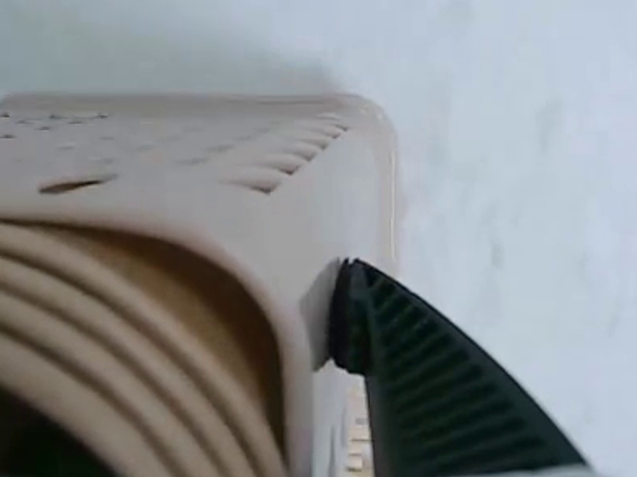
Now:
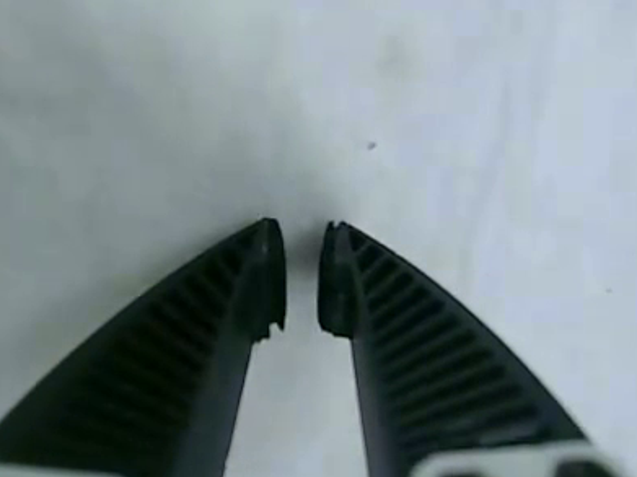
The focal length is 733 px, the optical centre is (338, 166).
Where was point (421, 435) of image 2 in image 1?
on the gripper
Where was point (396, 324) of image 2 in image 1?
on the gripper
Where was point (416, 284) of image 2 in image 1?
on the gripper
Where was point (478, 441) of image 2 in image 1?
on the gripper
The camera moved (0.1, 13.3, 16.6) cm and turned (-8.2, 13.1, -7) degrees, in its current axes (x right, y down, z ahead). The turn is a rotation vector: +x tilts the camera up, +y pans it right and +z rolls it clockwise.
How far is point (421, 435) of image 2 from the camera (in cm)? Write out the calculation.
Same point in image 1: it moves with the camera, so can't triangulate
Depth by eye ~ 8.8 cm
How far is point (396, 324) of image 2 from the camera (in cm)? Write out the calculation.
Same point in image 1: it moves with the camera, so can't triangulate
Depth by eye ~ 10.4 cm
